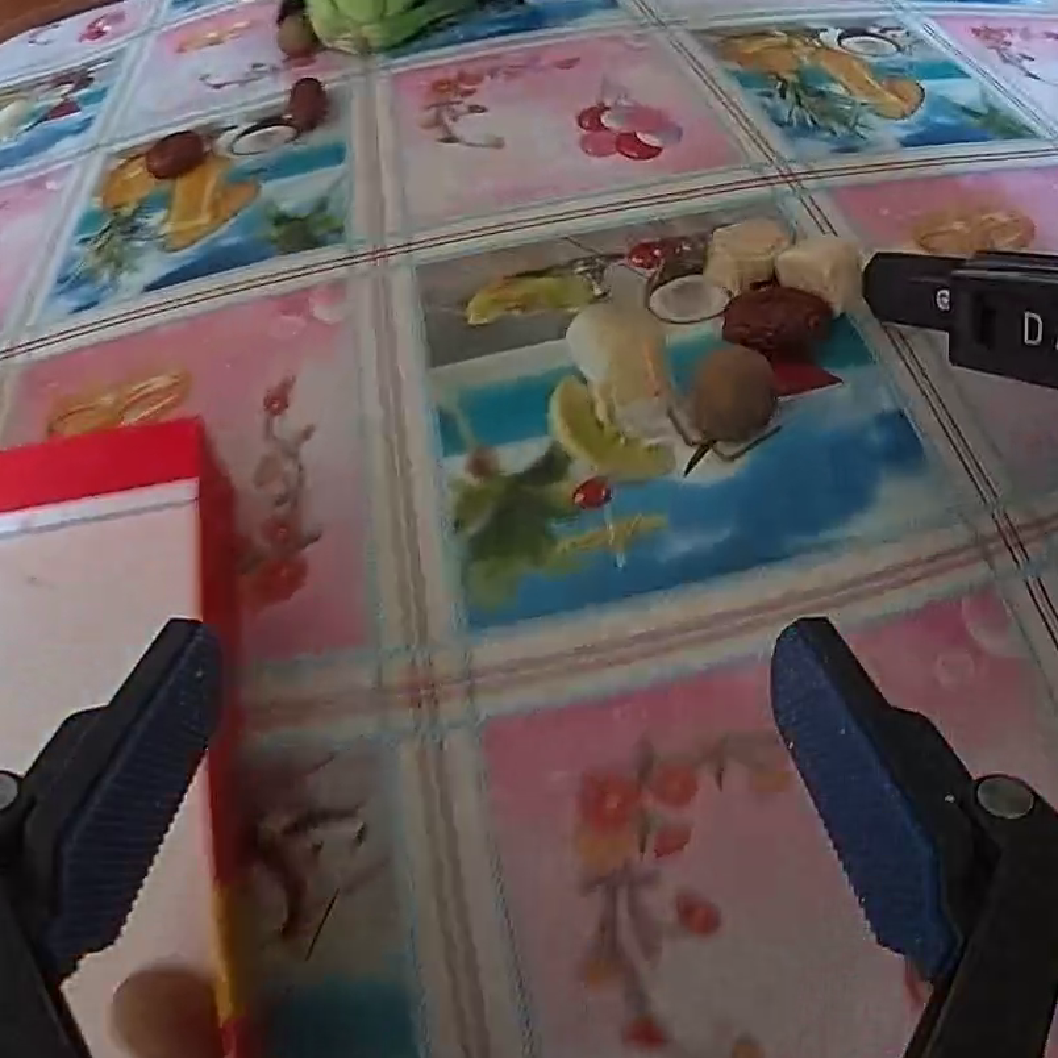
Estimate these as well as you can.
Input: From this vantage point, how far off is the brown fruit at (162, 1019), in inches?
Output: 4.4 inches
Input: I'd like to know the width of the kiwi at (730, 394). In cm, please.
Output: 2.4 centimetres
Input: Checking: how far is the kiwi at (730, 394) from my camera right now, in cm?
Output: 19.0 centimetres
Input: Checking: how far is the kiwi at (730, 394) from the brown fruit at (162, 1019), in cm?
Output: 18.6 centimetres
